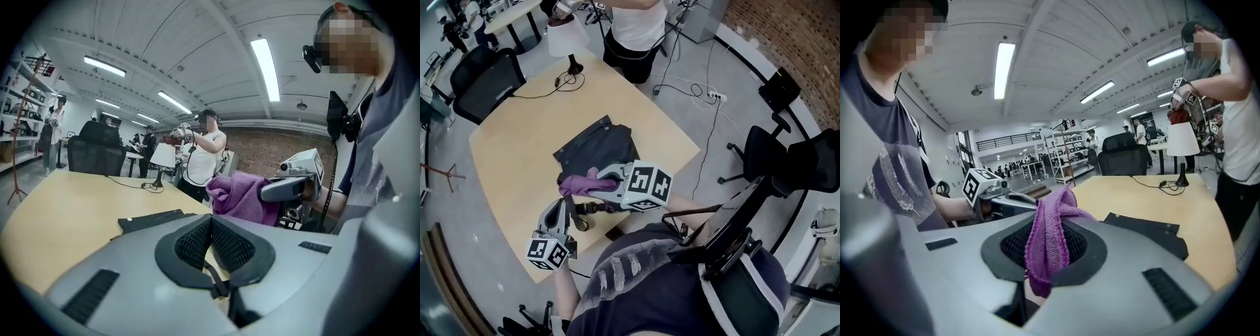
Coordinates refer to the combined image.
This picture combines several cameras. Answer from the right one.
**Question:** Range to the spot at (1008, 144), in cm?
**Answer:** approximately 414.9 cm

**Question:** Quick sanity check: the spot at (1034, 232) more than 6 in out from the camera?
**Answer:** no

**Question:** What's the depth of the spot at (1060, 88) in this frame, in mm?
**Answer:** approximately 2406 mm

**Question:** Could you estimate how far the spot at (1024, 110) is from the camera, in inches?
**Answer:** approximately 121.1 in

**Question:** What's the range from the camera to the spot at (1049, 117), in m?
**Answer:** approximately 3.745 m

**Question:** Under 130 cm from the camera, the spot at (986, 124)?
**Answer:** no

